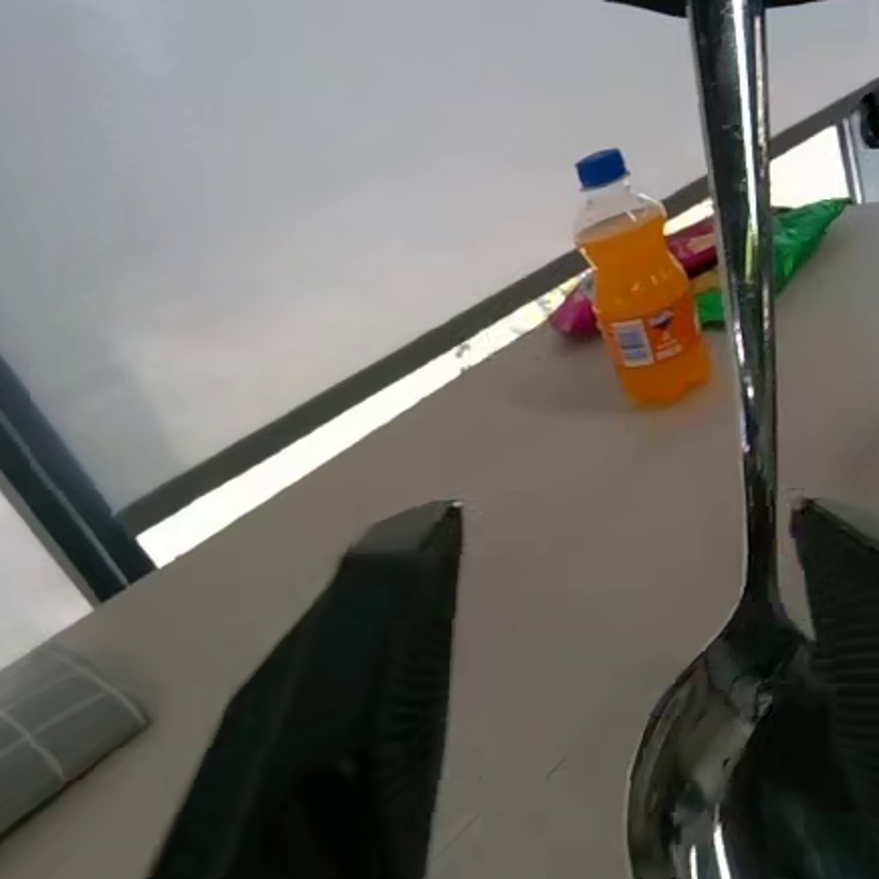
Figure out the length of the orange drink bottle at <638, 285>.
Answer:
15.5 centimeters
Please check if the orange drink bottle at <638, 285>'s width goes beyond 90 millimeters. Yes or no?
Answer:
No
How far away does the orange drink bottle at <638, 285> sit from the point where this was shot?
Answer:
47.3 centimeters
